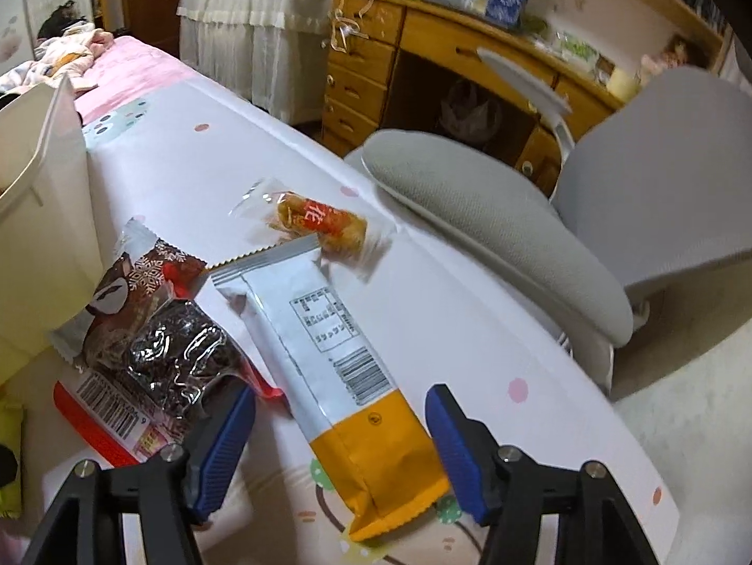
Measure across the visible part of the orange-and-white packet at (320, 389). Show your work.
Physical size ~ 4.2 cm
Edge pixels: (289, 407), (379, 358)
Size in the image = sqrt((379 - 289)**2 + (407 - 358)**2) = 102 px
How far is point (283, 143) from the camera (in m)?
0.220
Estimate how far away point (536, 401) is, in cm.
13.6
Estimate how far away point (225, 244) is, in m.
0.165
